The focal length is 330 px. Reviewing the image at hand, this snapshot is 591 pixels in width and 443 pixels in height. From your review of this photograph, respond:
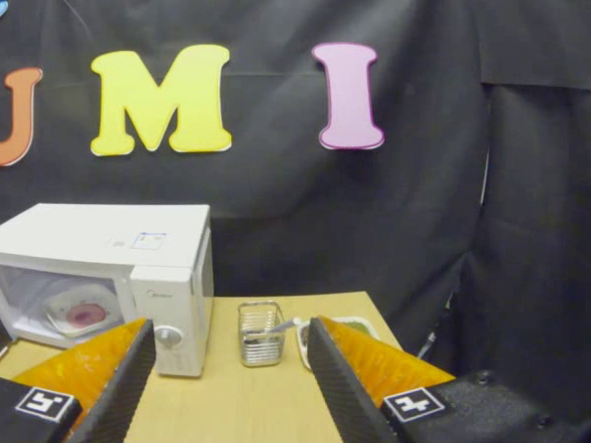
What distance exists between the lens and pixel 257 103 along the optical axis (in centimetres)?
72.3

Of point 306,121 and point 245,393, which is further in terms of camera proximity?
point 306,121

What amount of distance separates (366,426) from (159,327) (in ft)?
1.325

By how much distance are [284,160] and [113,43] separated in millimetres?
567

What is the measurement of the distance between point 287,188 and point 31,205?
2.396ft

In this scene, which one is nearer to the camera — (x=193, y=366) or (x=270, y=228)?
(x=193, y=366)

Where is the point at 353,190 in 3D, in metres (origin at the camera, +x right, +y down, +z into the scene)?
(0.154, -0.089, 0.825)

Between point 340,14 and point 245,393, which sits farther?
point 340,14

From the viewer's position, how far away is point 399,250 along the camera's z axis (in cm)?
90.7

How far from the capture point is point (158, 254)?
1.405 ft

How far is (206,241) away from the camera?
23.36 inches

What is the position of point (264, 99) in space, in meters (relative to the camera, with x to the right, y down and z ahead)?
(-0.065, -0.339, 0.722)

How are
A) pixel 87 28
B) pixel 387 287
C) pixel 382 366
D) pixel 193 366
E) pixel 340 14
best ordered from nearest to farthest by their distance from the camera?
pixel 382 366 < pixel 193 366 < pixel 87 28 < pixel 340 14 < pixel 387 287

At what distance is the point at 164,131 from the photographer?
2.287 feet

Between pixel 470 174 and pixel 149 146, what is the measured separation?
3.001 ft

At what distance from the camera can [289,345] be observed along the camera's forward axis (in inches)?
23.10

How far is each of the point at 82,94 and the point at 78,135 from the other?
127mm

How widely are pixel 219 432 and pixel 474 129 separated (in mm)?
1023

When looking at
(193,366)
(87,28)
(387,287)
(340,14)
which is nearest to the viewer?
(193,366)

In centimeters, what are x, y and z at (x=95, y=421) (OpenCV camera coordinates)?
(-5.0, 6.6, 5.8)

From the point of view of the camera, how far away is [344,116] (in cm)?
75.8

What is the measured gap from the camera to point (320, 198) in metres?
0.818

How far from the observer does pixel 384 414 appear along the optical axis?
0.249 feet
